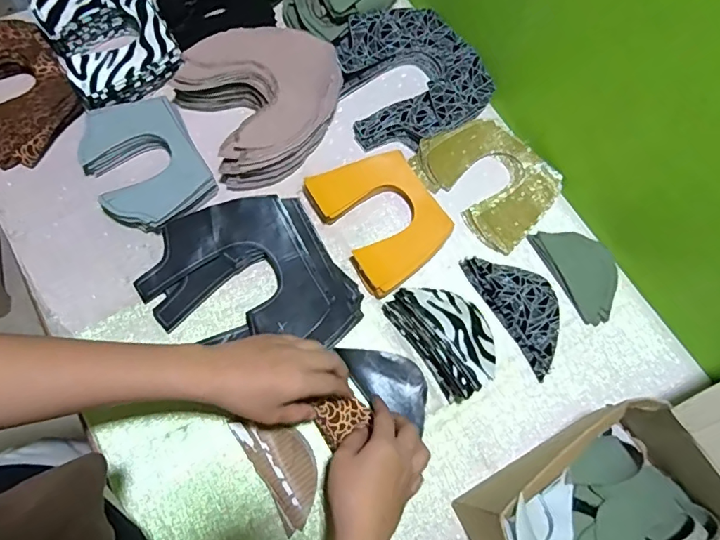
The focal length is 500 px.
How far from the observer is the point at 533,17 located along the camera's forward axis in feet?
1.863

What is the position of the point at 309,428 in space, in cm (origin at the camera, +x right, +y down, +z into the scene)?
(-5.2, 16.0, 50.3)

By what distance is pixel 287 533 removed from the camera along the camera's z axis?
469 millimetres

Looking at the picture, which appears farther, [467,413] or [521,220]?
[521,220]

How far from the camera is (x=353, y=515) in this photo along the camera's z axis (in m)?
0.392

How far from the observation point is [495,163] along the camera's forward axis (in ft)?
2.125

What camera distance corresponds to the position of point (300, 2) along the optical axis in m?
0.630

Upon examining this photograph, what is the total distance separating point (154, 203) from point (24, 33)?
0.932 feet

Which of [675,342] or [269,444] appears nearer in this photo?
[269,444]

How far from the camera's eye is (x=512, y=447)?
0.535 meters

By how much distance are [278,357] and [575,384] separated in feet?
1.110

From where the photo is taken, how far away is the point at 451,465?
51.4cm

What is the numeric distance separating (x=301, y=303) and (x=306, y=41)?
0.314 meters

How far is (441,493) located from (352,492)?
0.459 ft

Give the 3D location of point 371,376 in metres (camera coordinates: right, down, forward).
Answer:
(0.011, 0.112, 0.530)

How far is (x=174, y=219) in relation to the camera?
0.532m

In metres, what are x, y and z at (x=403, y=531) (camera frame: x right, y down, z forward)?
(0.041, 0.253, 0.490)

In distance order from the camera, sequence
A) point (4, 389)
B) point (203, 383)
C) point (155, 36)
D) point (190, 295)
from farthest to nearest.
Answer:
point (155, 36), point (190, 295), point (203, 383), point (4, 389)

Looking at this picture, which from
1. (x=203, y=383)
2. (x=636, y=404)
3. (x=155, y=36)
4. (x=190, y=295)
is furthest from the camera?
(x=155, y=36)

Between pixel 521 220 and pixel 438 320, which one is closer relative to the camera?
pixel 438 320

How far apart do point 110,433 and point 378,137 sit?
44.5 centimetres

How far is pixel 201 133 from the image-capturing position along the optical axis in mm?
688

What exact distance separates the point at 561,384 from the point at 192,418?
39.2cm
